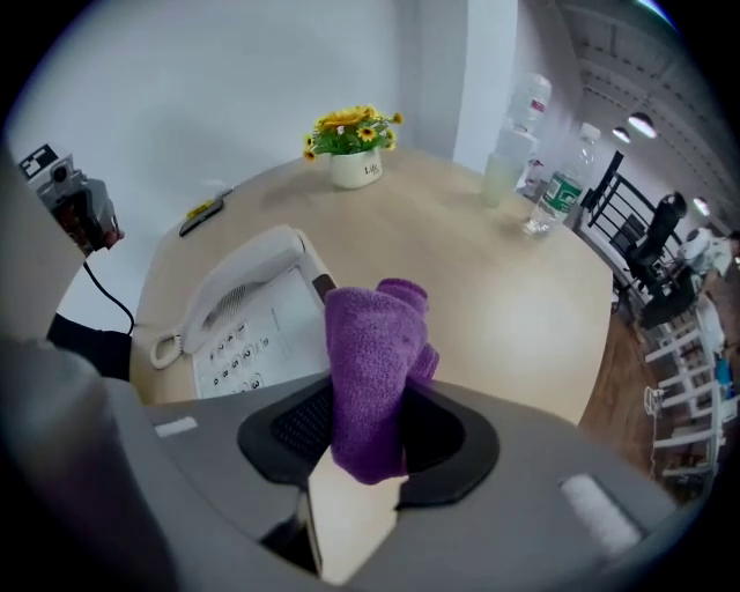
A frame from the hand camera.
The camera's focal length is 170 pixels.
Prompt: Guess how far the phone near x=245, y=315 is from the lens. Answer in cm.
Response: 15.0 cm

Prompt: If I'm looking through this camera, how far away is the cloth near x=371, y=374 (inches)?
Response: 2.8 in

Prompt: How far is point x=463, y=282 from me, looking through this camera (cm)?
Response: 21.4 cm

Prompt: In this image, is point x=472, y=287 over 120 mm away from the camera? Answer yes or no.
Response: yes

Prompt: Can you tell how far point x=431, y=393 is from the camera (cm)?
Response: 6.8 cm

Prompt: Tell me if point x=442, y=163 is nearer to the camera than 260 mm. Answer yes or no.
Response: no

